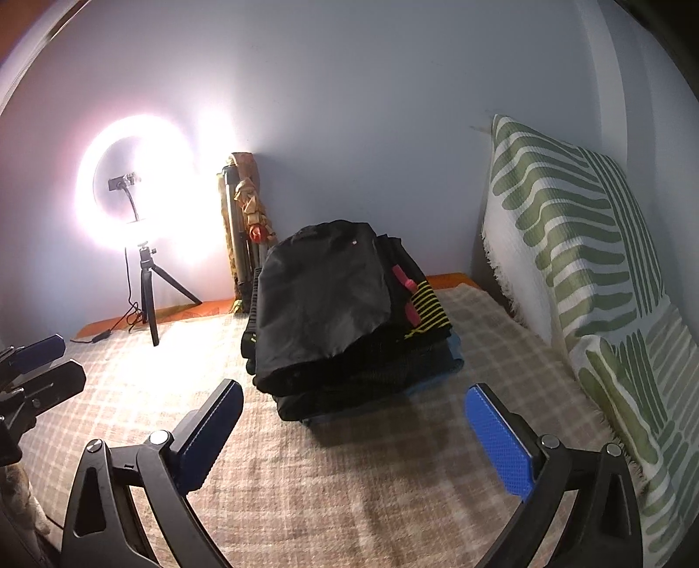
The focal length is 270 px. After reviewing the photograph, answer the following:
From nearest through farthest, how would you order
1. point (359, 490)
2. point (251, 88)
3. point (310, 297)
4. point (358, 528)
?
1. point (358, 528)
2. point (359, 490)
3. point (310, 297)
4. point (251, 88)

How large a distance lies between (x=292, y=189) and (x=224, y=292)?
0.943 ft

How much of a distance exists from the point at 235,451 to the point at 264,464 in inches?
1.70

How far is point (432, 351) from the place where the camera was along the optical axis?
1.040 ft

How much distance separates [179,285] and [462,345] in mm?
602

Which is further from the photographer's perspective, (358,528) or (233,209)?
(233,209)

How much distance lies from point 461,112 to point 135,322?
0.914 metres

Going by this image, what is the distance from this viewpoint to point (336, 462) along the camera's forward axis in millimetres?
259

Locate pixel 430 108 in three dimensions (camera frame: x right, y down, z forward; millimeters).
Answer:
(166, -408, 445)

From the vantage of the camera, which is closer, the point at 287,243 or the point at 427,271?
the point at 287,243

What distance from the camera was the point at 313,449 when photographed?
0.275 m

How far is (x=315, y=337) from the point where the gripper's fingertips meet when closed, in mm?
141

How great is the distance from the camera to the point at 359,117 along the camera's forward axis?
1.462 ft

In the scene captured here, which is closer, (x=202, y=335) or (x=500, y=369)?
(x=500, y=369)

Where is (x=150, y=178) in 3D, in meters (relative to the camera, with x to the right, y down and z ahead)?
(-0.441, -0.270, 0.419)

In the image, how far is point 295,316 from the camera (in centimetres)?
29.6

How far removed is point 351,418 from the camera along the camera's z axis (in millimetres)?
312

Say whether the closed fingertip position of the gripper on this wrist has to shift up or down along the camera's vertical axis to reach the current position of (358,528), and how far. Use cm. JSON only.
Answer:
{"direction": "down", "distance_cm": 18.1}

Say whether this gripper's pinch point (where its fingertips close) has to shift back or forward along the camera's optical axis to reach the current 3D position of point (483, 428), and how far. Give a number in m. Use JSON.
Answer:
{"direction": "back", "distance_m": 0.042}

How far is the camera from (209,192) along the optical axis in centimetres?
47.1

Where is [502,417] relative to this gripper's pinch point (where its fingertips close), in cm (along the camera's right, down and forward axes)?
(5.2, 0.4, -5.2)

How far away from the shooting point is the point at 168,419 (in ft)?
0.972

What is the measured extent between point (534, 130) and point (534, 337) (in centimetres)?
45.3

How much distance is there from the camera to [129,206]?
0.382 m

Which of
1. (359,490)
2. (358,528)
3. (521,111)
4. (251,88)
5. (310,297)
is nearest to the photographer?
(358,528)

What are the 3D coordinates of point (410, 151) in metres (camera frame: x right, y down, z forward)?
(0.122, -0.314, 0.494)

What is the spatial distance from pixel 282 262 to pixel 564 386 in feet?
1.556
